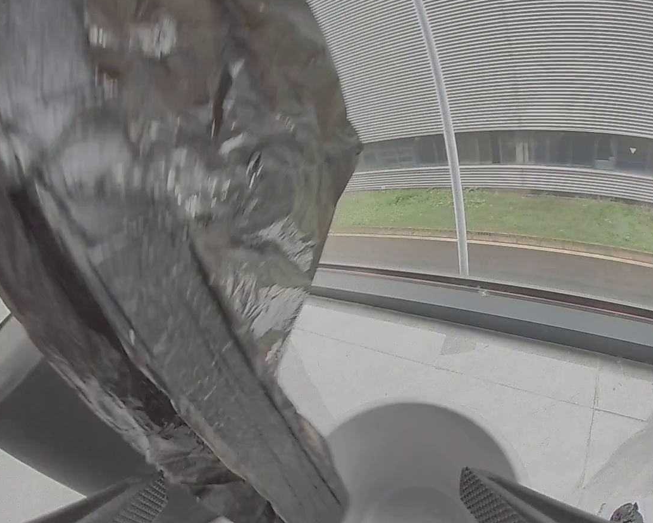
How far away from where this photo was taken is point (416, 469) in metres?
0.348

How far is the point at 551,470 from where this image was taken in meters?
0.344

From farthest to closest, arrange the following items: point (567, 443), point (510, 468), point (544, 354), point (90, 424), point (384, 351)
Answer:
point (384, 351)
point (544, 354)
point (567, 443)
point (90, 424)
point (510, 468)

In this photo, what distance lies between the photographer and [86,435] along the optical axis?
26.8 cm

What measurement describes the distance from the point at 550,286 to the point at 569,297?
44 millimetres

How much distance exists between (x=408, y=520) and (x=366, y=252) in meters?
0.598

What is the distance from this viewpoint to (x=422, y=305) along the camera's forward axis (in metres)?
0.674

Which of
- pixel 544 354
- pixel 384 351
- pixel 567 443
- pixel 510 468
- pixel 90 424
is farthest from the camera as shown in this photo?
pixel 384 351

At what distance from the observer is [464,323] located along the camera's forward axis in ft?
2.066

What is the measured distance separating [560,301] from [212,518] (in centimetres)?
80.1

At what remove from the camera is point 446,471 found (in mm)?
313

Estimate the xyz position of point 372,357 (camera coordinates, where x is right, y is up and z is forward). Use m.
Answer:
(0.101, -0.207, 0.645)

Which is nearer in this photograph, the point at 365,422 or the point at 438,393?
the point at 365,422

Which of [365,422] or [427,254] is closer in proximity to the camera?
[365,422]

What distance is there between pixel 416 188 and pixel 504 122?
0.210 metres

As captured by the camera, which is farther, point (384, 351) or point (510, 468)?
point (384, 351)

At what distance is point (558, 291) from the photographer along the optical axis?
1.787 ft

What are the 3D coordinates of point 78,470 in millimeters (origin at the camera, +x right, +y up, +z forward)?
(-327, -259, 268)

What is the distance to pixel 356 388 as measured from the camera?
59.3 centimetres

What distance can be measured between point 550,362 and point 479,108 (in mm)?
461

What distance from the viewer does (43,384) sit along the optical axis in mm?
232

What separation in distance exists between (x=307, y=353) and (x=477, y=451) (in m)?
0.504

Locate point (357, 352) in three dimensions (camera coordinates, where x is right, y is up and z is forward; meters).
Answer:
(0.072, -0.202, 0.669)
